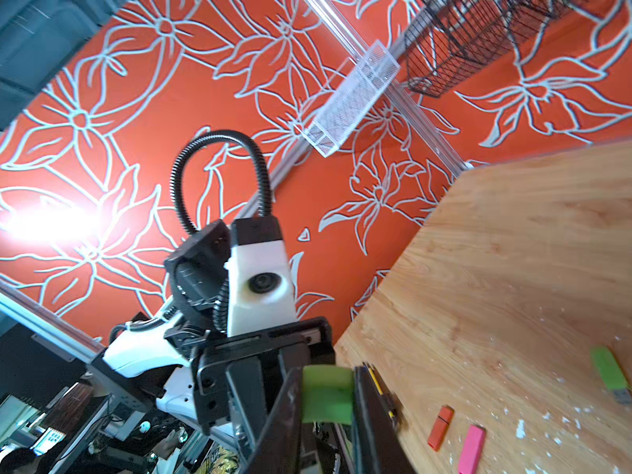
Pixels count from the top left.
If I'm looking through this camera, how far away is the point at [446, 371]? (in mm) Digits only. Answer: 437
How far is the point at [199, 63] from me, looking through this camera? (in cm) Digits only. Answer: 68.7
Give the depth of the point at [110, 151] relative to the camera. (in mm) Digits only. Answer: 671
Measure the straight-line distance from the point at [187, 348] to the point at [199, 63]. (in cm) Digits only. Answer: 64.5
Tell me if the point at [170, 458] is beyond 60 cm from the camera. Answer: Yes.
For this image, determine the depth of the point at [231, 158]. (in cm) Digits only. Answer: 72.4
